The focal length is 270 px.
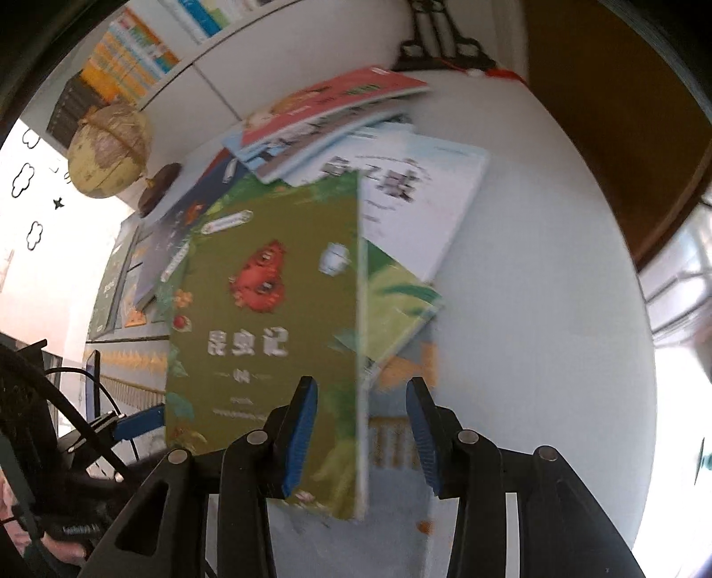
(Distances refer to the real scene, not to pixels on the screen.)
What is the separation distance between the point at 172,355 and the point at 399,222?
8.03 inches

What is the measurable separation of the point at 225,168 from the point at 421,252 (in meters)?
0.28

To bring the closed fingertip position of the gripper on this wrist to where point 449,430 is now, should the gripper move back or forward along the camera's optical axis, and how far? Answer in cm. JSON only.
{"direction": "back", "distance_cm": 5.0}

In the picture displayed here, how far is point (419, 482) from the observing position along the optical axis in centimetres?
13.1

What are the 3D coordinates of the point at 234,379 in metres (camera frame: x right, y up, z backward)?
(-0.082, -0.042, -0.164)

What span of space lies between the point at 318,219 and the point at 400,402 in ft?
0.43

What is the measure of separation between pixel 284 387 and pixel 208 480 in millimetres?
92

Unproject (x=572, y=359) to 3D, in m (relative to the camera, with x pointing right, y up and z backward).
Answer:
(0.125, -0.026, -0.124)

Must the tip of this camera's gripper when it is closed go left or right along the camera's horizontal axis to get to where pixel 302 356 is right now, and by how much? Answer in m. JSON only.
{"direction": "left", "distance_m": 0.034}

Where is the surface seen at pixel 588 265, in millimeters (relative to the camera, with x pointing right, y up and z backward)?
(153, 33, -134)

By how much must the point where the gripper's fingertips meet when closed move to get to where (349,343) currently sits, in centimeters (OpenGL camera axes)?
(-0.7, 2.1, -2.1)

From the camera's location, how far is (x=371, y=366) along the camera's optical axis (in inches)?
5.89

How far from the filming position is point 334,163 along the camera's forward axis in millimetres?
211

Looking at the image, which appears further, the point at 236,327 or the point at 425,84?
the point at 425,84

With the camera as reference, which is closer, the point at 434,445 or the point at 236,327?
the point at 434,445

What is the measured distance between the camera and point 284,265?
17.8 centimetres

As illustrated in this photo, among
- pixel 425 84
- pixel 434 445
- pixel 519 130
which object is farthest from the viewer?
pixel 425 84

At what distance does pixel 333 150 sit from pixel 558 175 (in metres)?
0.20

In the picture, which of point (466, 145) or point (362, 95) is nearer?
point (466, 145)

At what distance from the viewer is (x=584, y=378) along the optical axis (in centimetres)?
11.8

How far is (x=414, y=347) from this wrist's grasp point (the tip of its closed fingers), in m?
0.05

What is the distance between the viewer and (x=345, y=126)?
20.9 cm

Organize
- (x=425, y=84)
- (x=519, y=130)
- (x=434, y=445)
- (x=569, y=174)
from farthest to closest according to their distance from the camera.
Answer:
(x=425, y=84) → (x=519, y=130) → (x=569, y=174) → (x=434, y=445)

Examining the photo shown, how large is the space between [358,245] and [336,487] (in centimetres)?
14.3

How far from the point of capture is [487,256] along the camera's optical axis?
0.16 m

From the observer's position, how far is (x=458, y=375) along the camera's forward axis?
0.477 feet

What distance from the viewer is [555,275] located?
14.1cm
